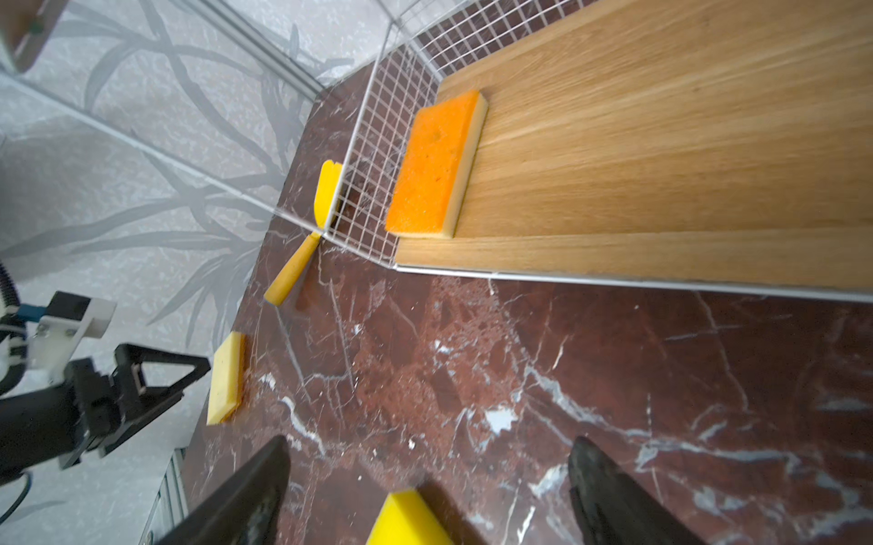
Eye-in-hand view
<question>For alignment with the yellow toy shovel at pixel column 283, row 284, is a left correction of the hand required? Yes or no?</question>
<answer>Yes.</answer>
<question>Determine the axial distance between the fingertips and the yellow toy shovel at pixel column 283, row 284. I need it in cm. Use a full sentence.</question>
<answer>The axial distance from the jaws to the yellow toy shovel at pixel column 283, row 284 is 30.6 cm.</answer>
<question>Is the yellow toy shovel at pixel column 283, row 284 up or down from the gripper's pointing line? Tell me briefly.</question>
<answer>Shift down.</answer>
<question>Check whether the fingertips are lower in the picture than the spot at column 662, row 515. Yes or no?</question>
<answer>No.</answer>
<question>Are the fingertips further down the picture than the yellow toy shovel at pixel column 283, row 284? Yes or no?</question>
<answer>Yes.</answer>
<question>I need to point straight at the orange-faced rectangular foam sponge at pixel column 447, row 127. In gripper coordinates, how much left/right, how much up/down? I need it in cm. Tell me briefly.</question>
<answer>Move 2.2 cm to the right and 7.5 cm up.</answer>
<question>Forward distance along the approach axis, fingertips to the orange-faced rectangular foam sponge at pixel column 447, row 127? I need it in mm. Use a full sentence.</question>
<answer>Measured along the approach axis, the fingertips are short of the orange-faced rectangular foam sponge at pixel column 447, row 127 by 223 mm.</answer>
